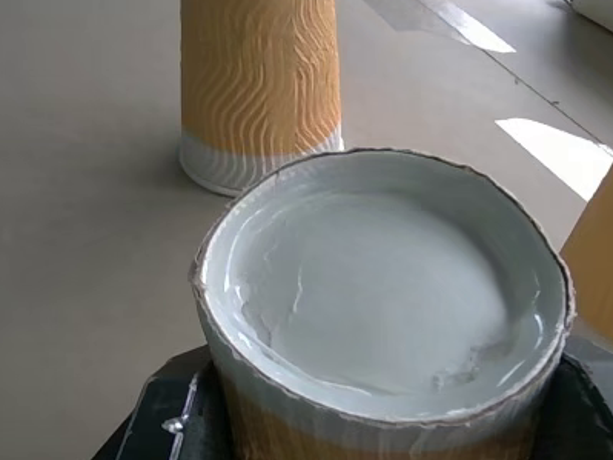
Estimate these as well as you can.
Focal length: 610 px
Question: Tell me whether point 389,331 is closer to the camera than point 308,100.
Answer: yep

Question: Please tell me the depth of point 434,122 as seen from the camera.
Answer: It's about 11.8 in away.

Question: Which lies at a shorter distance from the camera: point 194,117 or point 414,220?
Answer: I'd say point 414,220.

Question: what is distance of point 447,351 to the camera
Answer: Depth: 3.1 in.

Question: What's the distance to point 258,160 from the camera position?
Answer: I'd say 9.3 in.

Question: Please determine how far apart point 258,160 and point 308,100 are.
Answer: Best guess: 1.1 in.

